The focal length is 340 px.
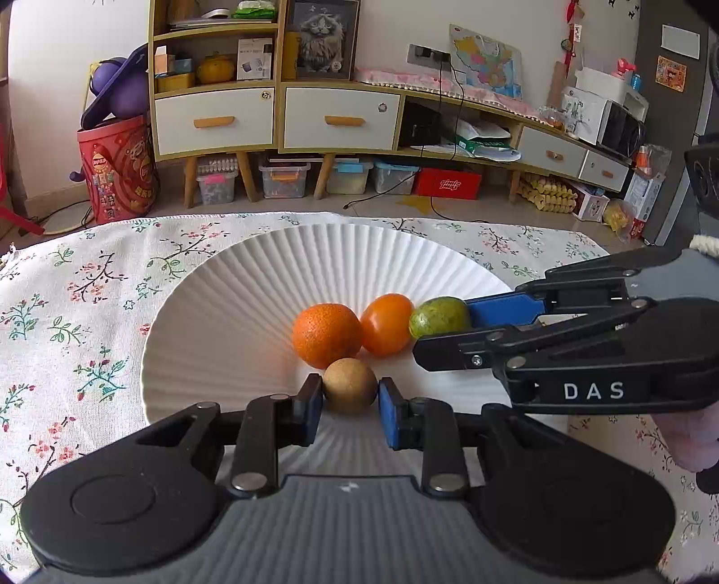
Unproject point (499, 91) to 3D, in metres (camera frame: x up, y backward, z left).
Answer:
(0.944, -1.131, -0.656)

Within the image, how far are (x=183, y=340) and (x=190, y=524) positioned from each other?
12.0 centimetres

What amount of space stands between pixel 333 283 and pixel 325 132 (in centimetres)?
89.9

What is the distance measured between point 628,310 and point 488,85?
1.474 m

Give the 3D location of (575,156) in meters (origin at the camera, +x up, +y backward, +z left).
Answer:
(0.716, -1.203, -1.070)

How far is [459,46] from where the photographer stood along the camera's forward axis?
3.296ft

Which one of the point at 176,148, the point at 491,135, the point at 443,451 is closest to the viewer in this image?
the point at 443,451

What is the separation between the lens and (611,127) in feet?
3.543

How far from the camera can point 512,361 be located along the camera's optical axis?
0.101 m

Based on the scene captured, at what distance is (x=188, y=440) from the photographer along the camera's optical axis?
72 millimetres

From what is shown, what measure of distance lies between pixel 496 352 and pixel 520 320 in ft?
0.175

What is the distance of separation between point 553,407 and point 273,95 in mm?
1017

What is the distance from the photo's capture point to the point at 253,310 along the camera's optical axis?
186 mm

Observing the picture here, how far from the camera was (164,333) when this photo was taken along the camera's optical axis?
0.142 metres

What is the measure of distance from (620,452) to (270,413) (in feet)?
0.743

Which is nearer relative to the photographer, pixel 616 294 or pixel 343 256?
pixel 616 294

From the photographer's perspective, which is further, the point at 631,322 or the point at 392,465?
the point at 392,465

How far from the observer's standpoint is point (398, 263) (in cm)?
22.7

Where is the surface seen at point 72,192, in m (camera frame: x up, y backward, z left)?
(0.477, -0.963, 1.147)

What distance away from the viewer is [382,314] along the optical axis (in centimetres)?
18.1

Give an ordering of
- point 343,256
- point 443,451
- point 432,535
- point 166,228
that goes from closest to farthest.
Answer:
point 432,535, point 443,451, point 343,256, point 166,228

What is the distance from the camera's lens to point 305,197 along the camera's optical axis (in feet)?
3.673

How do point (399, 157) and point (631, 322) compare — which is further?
point (399, 157)
